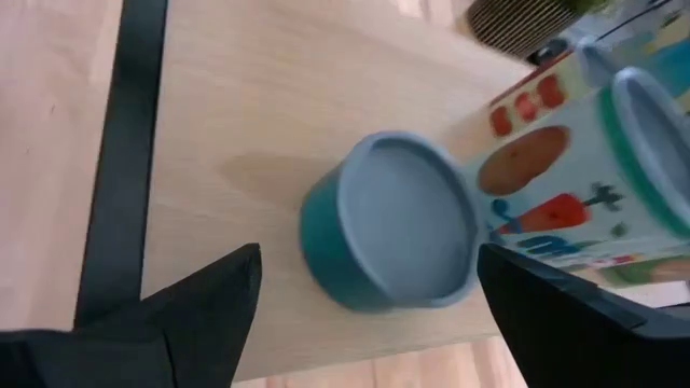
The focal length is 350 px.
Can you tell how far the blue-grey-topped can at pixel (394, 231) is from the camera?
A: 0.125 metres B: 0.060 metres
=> A
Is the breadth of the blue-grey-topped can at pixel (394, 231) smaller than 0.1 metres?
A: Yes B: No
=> A
